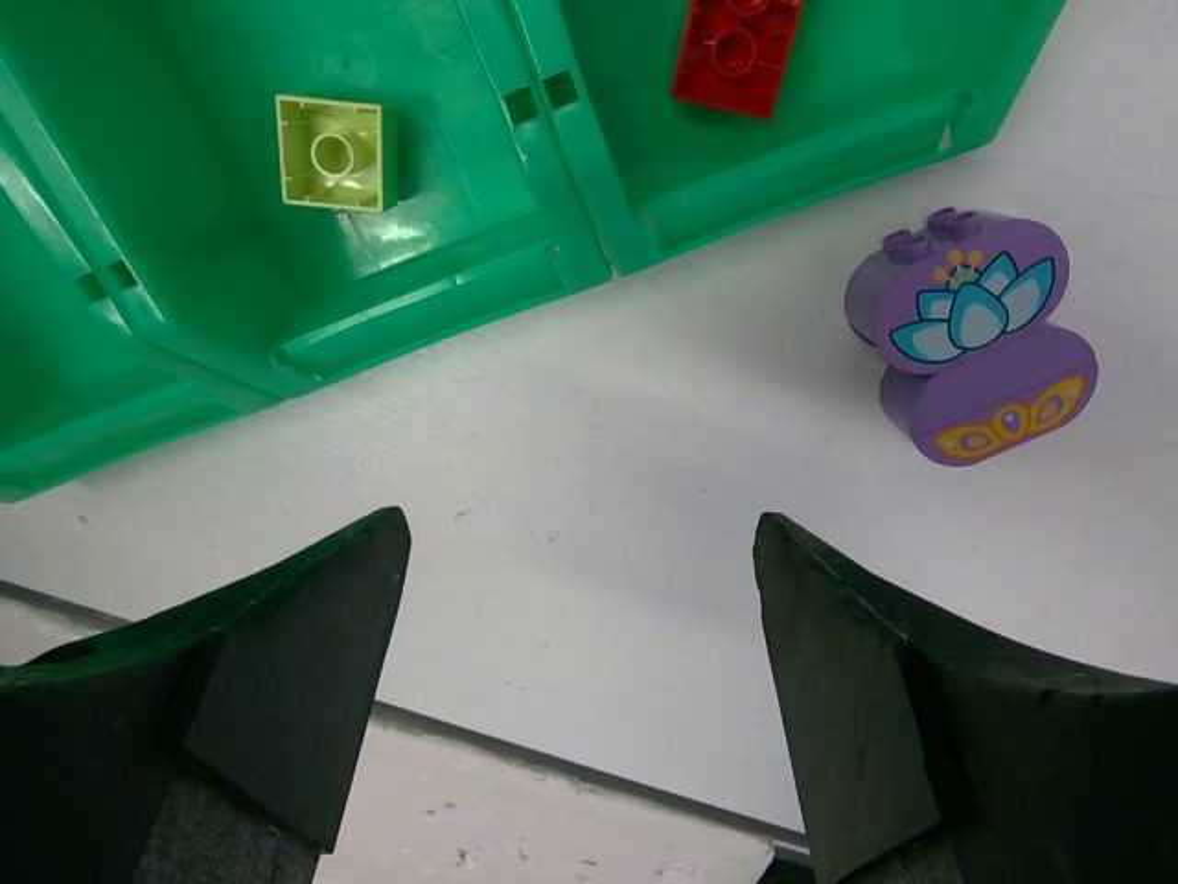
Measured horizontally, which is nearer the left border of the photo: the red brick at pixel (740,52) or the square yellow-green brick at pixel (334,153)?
The square yellow-green brick
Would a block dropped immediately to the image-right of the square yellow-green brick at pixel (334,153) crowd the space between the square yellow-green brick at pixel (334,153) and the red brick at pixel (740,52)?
Yes
